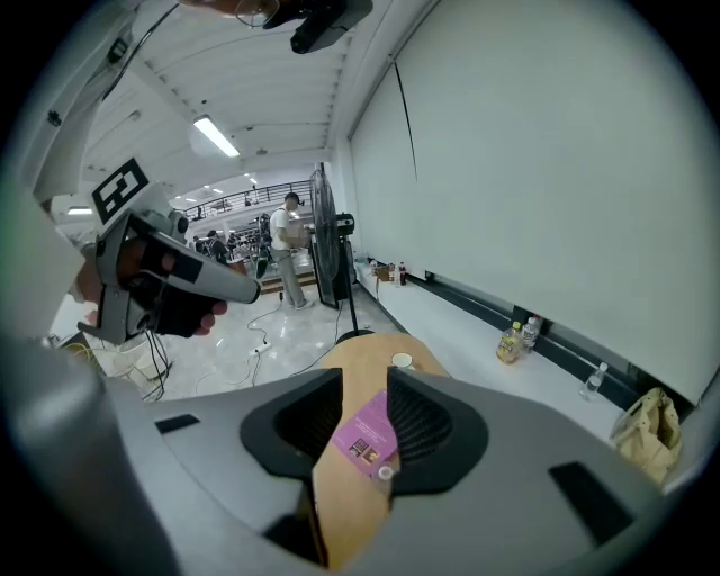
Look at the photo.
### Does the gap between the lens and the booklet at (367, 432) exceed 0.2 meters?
yes

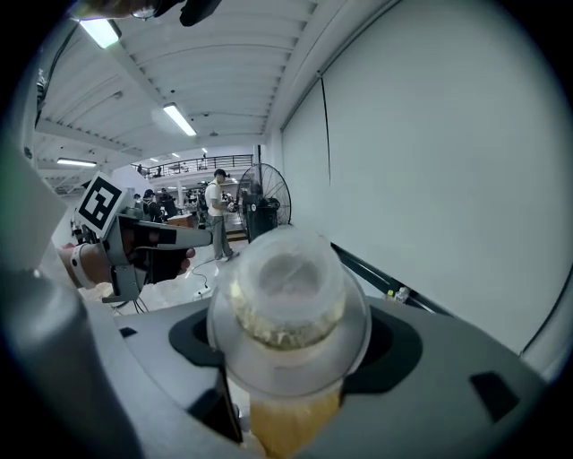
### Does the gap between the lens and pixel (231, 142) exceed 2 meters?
yes

